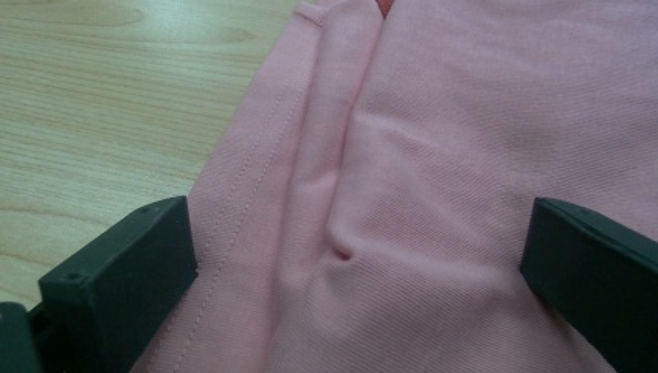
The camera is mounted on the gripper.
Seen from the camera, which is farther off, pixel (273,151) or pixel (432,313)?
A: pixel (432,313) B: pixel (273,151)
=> B
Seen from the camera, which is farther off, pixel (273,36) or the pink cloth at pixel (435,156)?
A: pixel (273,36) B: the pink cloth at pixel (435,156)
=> A
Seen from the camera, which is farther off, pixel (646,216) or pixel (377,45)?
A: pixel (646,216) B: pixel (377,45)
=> B
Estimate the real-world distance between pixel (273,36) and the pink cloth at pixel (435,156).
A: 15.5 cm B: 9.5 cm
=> B
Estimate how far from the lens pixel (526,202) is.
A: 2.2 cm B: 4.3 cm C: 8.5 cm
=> C
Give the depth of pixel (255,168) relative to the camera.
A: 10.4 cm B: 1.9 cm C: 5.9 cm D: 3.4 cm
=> A
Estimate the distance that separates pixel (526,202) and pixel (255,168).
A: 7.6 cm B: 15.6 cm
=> A
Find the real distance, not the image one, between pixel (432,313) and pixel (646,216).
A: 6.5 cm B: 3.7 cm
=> A
